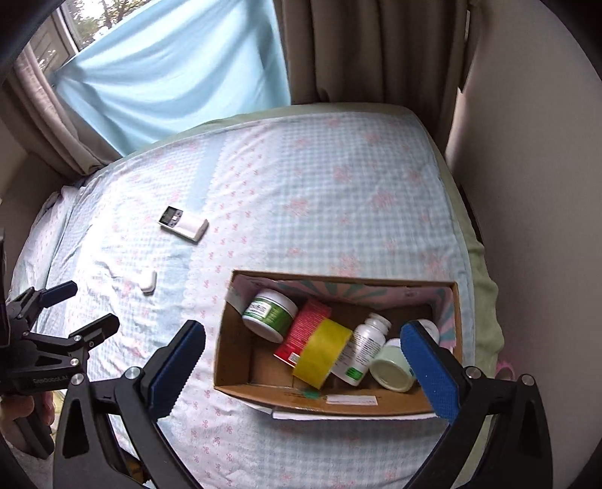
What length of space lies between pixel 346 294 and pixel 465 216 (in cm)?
34.8

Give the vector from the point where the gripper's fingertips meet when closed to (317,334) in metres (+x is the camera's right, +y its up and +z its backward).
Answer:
(0.019, -0.061, -0.149)

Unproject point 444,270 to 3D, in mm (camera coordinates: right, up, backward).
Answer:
(255, -24, -353)

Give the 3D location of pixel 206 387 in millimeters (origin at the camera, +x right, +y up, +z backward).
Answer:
(-173, -237, -345)

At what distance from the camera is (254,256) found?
1.424ft

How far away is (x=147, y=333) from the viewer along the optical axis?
40.5cm

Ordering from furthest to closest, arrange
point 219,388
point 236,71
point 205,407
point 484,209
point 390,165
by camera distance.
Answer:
point 236,71
point 484,209
point 390,165
point 205,407
point 219,388

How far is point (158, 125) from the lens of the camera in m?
0.862

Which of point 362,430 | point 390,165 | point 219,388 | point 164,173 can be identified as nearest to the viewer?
point 219,388

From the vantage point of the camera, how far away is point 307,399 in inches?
10.05

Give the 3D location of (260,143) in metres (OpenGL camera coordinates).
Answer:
(-0.113, 0.310, -0.571)

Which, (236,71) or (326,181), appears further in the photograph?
(236,71)

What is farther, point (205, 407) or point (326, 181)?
point (326, 181)

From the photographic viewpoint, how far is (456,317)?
0.236 m

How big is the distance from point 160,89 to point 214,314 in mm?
1026

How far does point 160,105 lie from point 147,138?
0.241 metres

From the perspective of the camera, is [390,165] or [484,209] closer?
[390,165]

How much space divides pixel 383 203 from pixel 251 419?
469 millimetres

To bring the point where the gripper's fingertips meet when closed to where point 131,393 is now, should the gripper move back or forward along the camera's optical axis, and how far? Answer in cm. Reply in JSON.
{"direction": "back", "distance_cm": 7.6}

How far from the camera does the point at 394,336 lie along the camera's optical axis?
0.327 meters

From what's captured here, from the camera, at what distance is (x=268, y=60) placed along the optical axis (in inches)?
25.59

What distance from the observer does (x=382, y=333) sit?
305 mm

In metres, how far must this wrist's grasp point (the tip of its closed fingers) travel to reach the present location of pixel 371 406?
0.194

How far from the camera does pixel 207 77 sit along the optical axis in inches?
26.92

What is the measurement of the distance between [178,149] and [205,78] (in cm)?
38.9

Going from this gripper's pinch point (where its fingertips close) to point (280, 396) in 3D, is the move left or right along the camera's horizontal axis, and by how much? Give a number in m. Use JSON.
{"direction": "left", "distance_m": 0.028}

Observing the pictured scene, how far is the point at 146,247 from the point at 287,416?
1.696 feet
